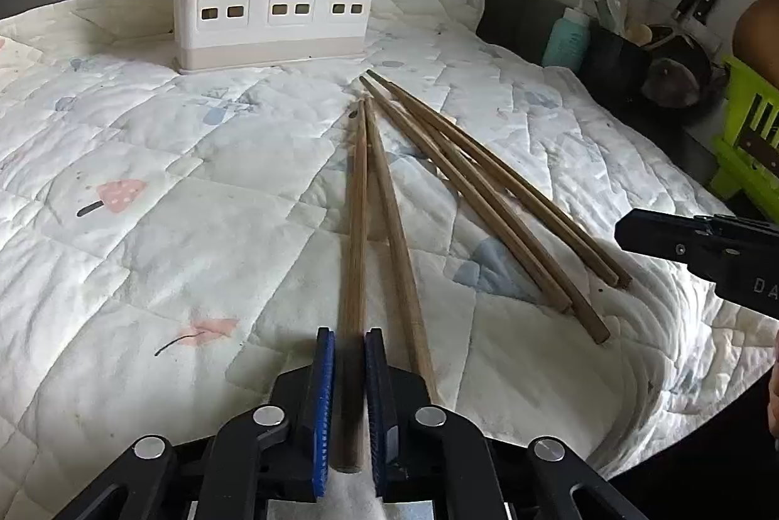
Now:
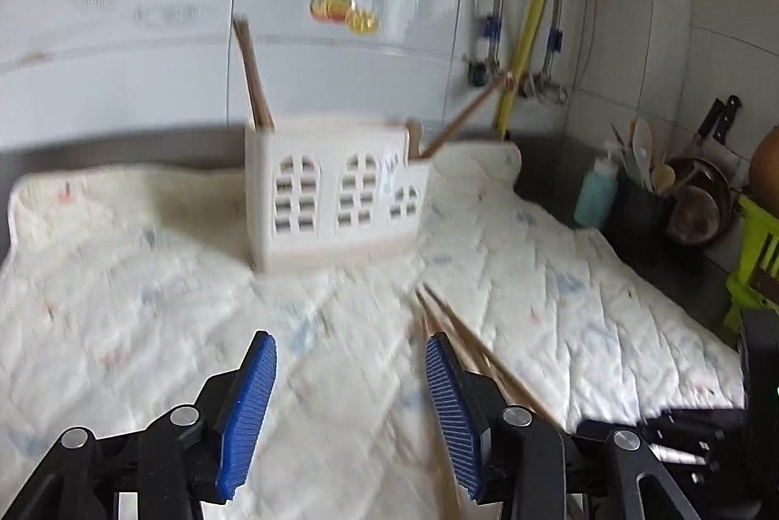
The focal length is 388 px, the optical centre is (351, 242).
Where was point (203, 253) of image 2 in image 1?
[127, 65]
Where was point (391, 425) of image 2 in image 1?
[320, 186]
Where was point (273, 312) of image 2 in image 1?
[191, 96]
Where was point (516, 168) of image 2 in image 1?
[478, 10]
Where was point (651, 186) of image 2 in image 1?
[626, 36]
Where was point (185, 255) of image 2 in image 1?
[108, 70]
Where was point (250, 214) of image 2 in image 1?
[176, 12]
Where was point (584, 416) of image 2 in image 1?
[576, 211]
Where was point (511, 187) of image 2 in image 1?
[473, 29]
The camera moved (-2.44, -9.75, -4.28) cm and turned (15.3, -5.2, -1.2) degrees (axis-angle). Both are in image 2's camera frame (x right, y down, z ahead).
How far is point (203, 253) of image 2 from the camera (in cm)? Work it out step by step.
In image 1: (127, 65)
Lens distortion: too large to triangulate
Estimated depth: about 39.4 cm
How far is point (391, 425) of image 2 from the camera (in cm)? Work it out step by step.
In image 1: (320, 186)
Lens distortion: too large to triangulate
Estimated depth: about 23.6 cm
